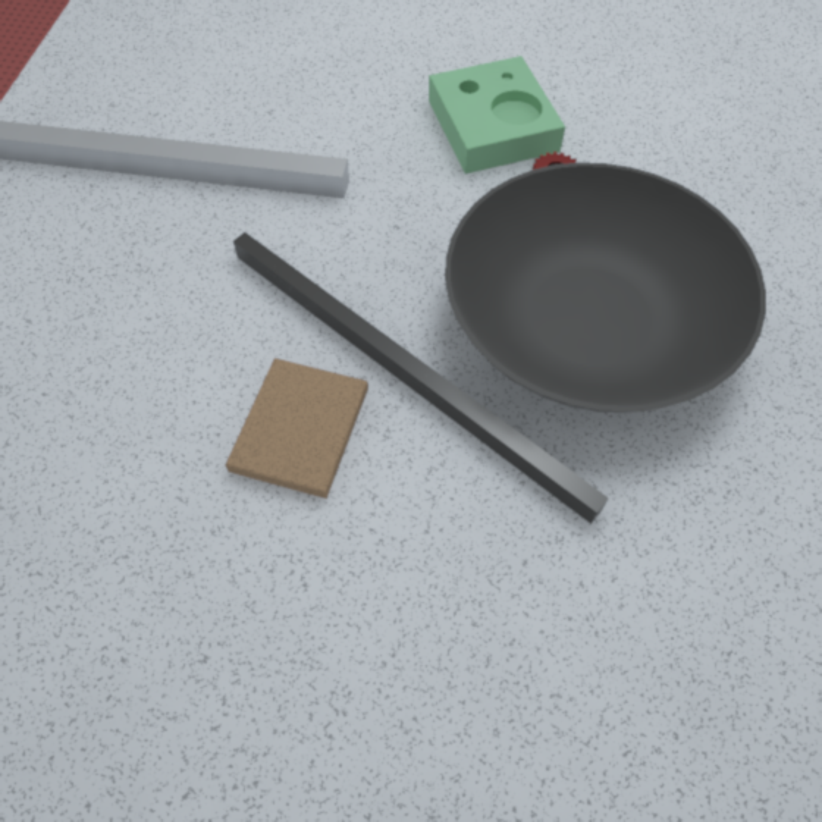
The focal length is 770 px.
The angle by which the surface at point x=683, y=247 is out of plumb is 46 degrees.
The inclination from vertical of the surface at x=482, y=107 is 90 degrees.
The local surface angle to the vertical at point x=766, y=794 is 90 degrees.
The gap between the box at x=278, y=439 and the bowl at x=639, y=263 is 6cm.
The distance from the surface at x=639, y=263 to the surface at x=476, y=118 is 15cm.
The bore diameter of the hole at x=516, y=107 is 3cm.
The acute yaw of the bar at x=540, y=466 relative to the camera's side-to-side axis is 42 degrees.
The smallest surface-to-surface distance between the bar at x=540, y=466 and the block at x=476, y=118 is 14cm.
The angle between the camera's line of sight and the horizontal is 60 degrees.
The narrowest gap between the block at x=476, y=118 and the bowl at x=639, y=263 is 5cm.
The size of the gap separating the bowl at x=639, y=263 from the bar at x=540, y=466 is 2cm.
